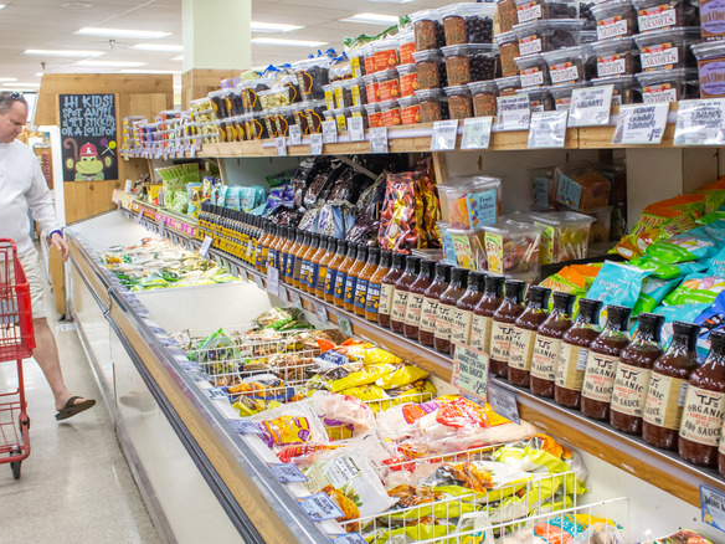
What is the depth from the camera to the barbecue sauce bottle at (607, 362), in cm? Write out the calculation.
Edge pixels: (620, 305), (590, 417)
True span across the line of sight ≈ 19.6 cm
Apparent span = √((620 - 590)² + (417 - 305)²) = 116 px
Focal length ≈ 730 px
Distance from the camera = focal length · true span / apparent span = 730 · 19.6 / 116 = 123.3 cm
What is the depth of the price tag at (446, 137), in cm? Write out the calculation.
Edge pixels: (444, 120), (444, 150)
True span across the line of sight ≈ 7.4 cm
Apparent span = 150 - 120 = 30 px
Distance from the camera = focal length · true span / apparent span = 730 · 7.4 / 30 = 180.1 cm
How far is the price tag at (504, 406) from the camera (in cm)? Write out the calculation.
Edge pixels: (491, 383), (518, 424)
True span across the line of sight ≈ 9.9 cm
Apparent span = √((518 - 491)² + (424 - 383)²) = 49 px
Distance from the camera = focal length · true span / apparent span = 730 · 9.9 / 49 = 147.5 cm
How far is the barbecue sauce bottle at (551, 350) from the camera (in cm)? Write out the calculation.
Edge pixels: (563, 292), (536, 395)
True span across the line of sight ≈ 19.7 cm
Apparent span = √((563 - 536)² + (395 - 292)²) = 106 px
Distance from the camera = focal length · true span / apparent span = 730 · 19.7 / 106 = 135.7 cm
